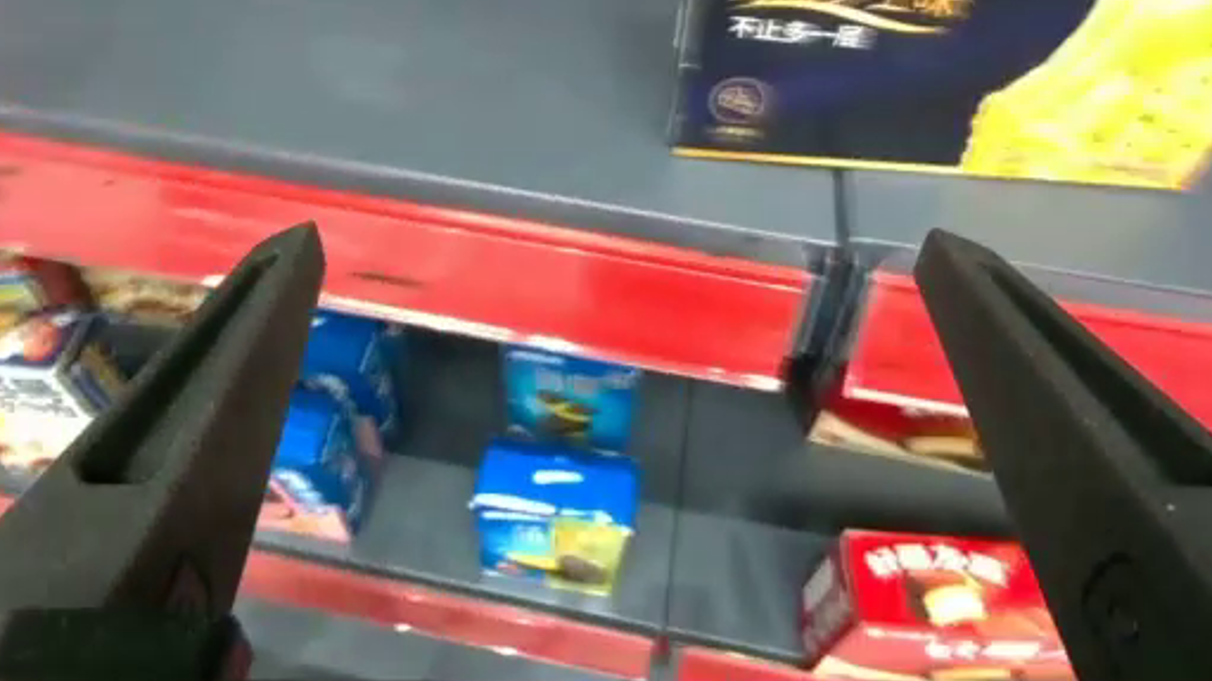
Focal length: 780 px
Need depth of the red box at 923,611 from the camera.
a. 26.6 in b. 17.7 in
b
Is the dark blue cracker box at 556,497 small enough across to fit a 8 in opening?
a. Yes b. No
a
